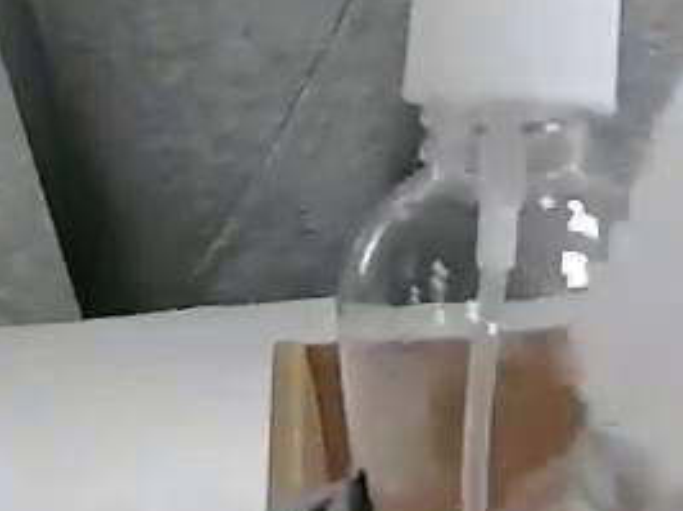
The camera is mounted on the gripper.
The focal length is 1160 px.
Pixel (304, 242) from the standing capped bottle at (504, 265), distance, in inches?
8.9

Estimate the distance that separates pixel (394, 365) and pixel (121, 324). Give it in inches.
6.9

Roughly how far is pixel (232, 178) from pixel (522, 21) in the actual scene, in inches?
9.0

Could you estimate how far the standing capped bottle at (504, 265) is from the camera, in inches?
5.0

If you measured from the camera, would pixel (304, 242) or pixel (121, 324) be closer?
pixel (121, 324)

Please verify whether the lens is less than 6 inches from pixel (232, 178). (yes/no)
No.

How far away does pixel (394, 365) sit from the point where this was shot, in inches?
5.4

